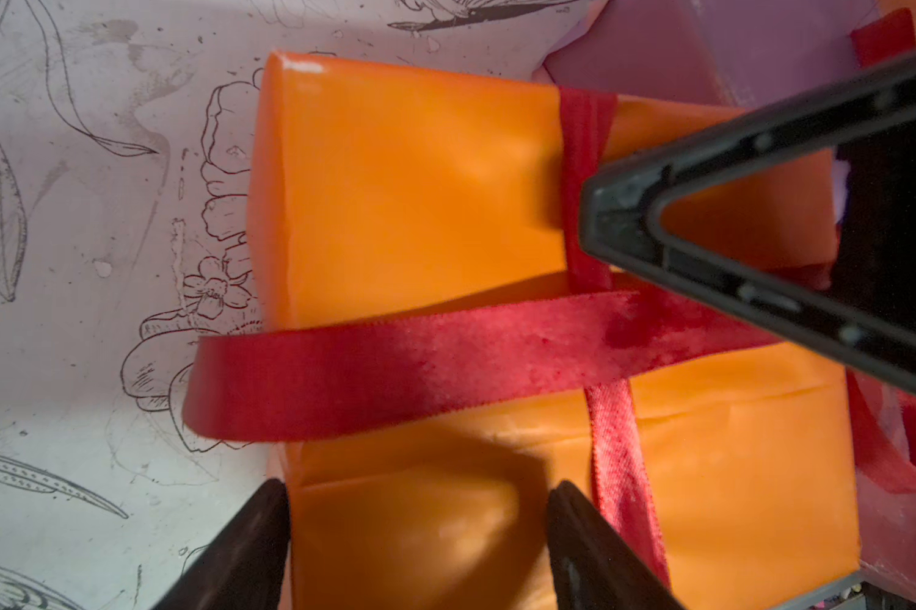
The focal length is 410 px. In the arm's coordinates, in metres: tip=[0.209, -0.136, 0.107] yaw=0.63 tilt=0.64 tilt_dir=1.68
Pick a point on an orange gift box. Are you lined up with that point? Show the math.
Orange gift box: at (403, 208)
Spot straight below the gripper: (422, 503)
Error right in the image ≈ -0.008 m
Error up in the image ≈ 0.062 m
Image right, in the arm's axes = (cos(yaw), sin(yaw)) = (cos(0.63), sin(0.63)) = (0.808, 0.589)
Image up, in the arm's axes = (-sin(yaw), cos(yaw)) = (-0.589, 0.808)
Move = error right × image right + error up × image up = -0.008 × (0.808, 0.589) + 0.062 × (-0.589, 0.808) = (-0.043, 0.045) m
New position = tip + move = (0.209, -0.136) + (-0.043, 0.045) = (0.166, -0.091) m
Length of the move = √((-0.043)² + 0.045²) = 0.062 m
Lined up (within 0.02 m)? 0.062 ≥ 0.02, so no
